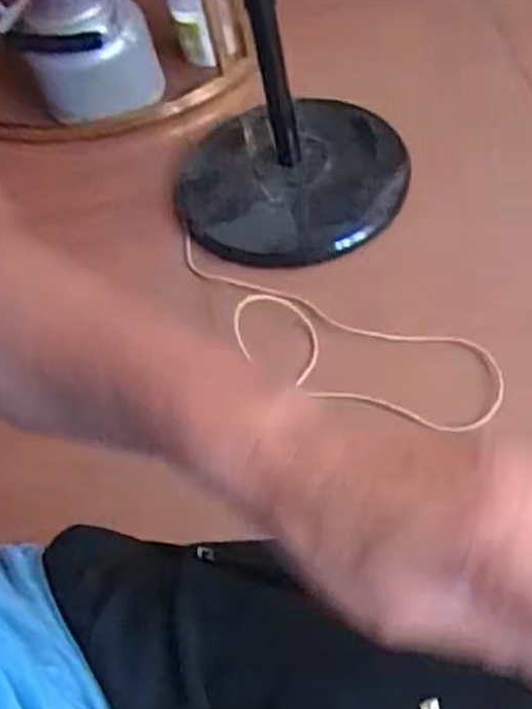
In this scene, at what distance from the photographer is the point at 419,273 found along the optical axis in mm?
1125

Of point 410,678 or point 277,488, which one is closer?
point 277,488

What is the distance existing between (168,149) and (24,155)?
26.8cm

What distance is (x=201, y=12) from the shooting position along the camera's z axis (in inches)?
53.39

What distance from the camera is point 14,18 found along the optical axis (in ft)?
4.288

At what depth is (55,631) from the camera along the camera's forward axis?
15.53 inches

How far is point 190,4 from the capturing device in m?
1.348

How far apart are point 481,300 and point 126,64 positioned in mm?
671

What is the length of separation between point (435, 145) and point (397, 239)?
1.674ft

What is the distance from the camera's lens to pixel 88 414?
344 mm

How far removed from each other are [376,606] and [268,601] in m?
0.149

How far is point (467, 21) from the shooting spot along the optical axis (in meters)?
1.339

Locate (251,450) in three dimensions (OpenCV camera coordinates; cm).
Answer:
(-0.5, 3.6, 28.0)

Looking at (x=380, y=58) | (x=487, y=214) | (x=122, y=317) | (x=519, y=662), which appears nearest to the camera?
(x=519, y=662)

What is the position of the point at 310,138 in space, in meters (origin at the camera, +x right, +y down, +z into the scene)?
(0.071, -0.316, 1.190)

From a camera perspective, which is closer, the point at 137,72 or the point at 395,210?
the point at 395,210

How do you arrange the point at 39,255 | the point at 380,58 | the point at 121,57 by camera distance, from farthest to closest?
the point at 380,58 → the point at 121,57 → the point at 39,255

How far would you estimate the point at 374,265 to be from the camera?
113.9cm

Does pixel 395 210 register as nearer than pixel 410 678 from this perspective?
No

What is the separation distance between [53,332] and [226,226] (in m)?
0.943

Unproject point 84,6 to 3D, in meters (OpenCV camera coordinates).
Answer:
(-0.260, -0.501, 1.242)

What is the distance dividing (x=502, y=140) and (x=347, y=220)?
0.420m

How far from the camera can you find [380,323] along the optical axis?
111.8 centimetres
